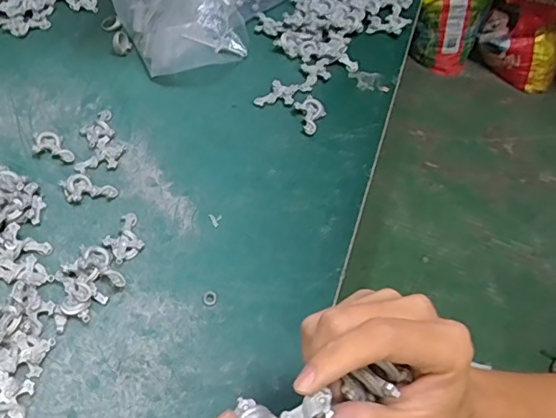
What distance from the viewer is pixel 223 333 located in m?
0.384

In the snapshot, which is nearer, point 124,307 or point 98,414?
point 98,414

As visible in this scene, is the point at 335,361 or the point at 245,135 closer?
the point at 335,361

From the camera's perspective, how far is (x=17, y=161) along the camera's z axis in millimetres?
455

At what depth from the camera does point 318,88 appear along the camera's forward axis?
558 mm

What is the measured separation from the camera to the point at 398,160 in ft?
5.151

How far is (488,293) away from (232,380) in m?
1.107

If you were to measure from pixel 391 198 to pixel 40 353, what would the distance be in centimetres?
121.7

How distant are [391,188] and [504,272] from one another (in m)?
0.352

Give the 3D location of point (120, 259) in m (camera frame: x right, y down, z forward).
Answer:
(-0.130, 0.042, 0.404)

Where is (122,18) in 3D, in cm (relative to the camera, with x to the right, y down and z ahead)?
(-18.3, -22.3, 58.7)

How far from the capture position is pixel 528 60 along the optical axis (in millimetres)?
1860

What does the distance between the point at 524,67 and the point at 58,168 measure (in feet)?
5.920

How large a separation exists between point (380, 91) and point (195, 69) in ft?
0.662

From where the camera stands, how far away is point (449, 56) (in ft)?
6.116

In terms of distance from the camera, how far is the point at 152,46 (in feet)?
1.845

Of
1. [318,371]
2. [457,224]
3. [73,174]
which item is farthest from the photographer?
[457,224]

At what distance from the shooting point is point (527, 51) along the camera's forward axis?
1848 mm

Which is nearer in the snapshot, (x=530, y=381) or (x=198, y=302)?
(x=530, y=381)

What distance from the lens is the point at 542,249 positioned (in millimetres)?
1464

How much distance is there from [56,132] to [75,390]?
0.857 ft

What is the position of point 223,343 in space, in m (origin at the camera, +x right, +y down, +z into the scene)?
(-0.042, 0.102, 0.380)

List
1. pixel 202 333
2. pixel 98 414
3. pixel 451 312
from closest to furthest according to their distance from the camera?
pixel 98 414 → pixel 202 333 → pixel 451 312
